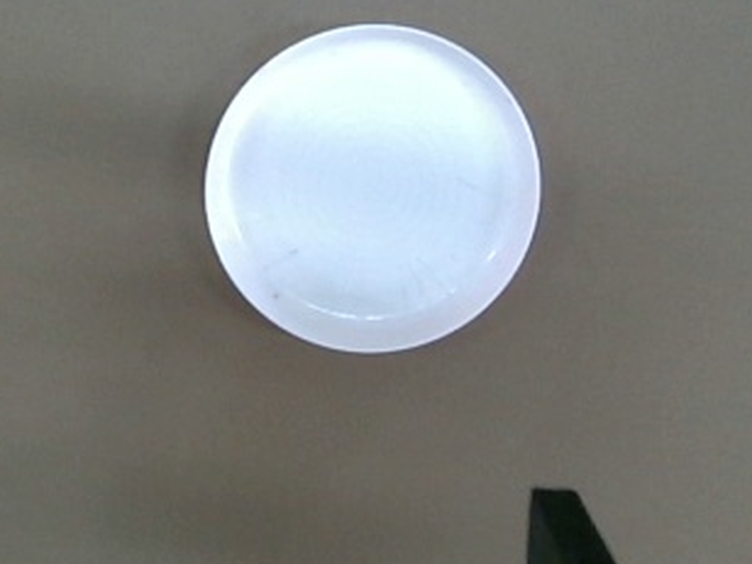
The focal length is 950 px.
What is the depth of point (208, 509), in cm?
57.5
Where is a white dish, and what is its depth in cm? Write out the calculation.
Location: (374, 162)
Edge pixels: (206, 188), (538, 188)
Span in pixels = 538 − 206 = 332 px
Physical span ≈ 18.5 cm
Depth = focal length × physical span ÷ span in pixels = 950 × 18.5 ÷ 332 = 52.9 cm
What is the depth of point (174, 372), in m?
0.558
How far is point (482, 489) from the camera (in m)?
0.577
